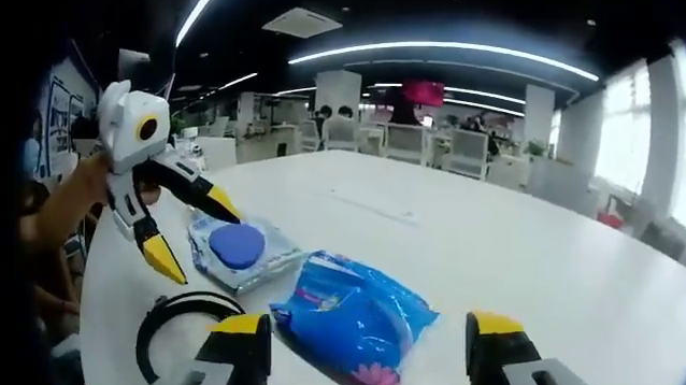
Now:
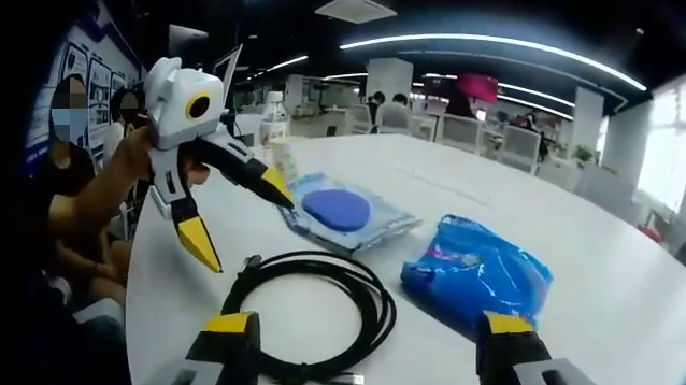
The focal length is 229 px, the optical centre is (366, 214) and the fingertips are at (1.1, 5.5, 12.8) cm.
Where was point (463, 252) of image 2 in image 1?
[328, 292]
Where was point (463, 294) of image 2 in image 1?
[323, 336]
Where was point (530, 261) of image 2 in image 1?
[399, 301]
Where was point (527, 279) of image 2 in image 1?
[390, 322]
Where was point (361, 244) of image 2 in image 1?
[241, 284]
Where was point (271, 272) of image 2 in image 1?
[172, 311]
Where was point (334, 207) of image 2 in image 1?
[232, 243]
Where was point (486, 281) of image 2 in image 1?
[344, 324]
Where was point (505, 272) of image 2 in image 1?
[365, 315]
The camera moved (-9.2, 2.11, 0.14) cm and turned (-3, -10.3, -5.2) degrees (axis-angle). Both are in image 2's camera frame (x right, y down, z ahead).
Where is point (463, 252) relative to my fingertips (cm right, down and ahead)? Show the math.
Match in image 1: (328, 292)
Lens distortion: too large to triangulate
Depth ≈ 18.8 cm
Right of the camera ≈ 8.6 cm
Down from the camera ≈ 3.3 cm
Offset = (right, down, depth) - fingertips = (8.6, 3.3, 18.8) - (1.1, 5.5, 12.8) = (7.5, -2.2, 6.0) cm
Between the fingers? no
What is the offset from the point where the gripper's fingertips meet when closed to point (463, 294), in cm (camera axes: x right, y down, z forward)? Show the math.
Match in image 1: (323, 336)
Lens distortion: too large to triangulate
Depth ≈ 16.2 cm
Right of the camera ≈ 7.7 cm
Down from the camera ≈ 6.3 cm
Offset = (right, down, depth) - fingertips = (7.7, 6.3, 16.2) - (1.1, 5.5, 12.8) = (6.6, 0.8, 3.4) cm
Between the fingers? no
